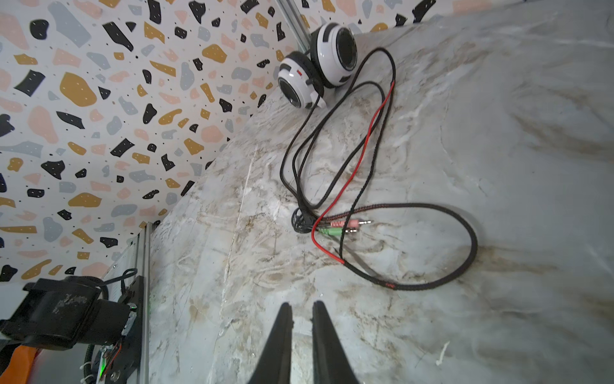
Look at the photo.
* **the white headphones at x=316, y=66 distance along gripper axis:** 377 millimeters
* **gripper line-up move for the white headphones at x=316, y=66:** Right 30 millimeters, up 99 millimeters
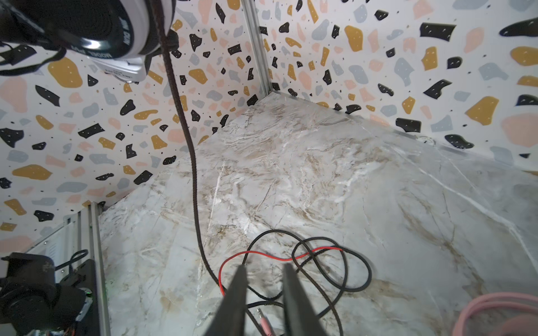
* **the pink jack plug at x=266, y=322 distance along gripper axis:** 95 millimeters
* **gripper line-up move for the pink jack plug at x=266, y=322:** Right 5 millimeters, down 243 millimeters
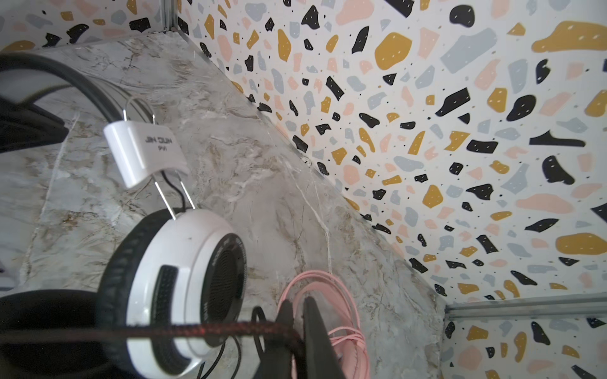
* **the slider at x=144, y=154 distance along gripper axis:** 58 millimeters
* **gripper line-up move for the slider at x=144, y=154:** Left 88 millimeters, up 48 millimeters
